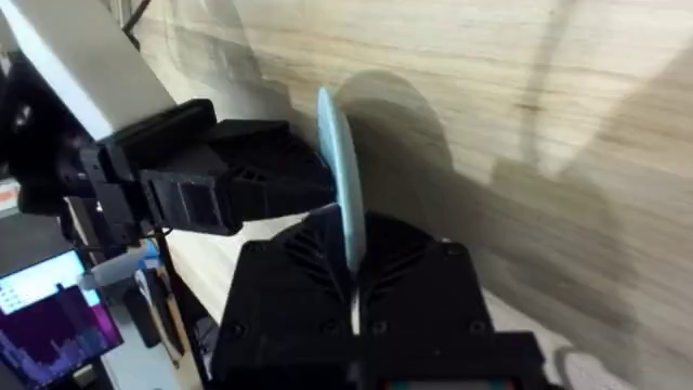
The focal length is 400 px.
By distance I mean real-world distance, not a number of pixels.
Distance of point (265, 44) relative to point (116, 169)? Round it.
5 in
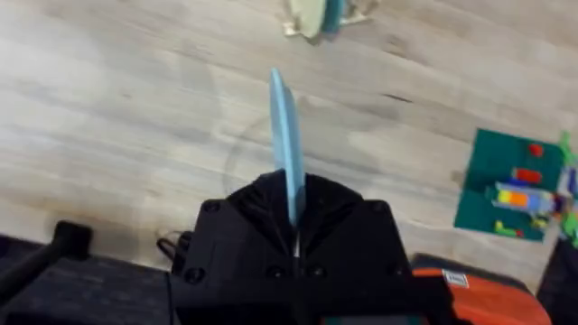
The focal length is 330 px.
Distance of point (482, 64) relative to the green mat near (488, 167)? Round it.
6 in
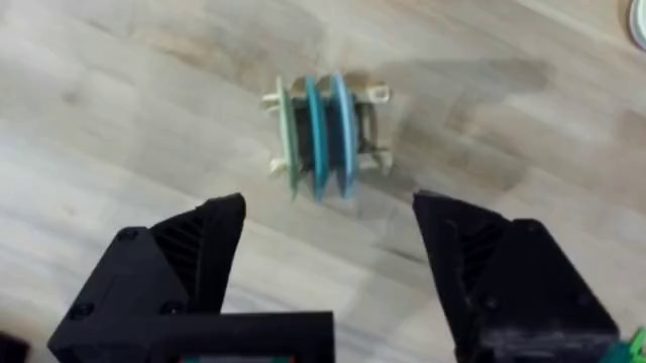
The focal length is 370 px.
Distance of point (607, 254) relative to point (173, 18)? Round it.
21 in
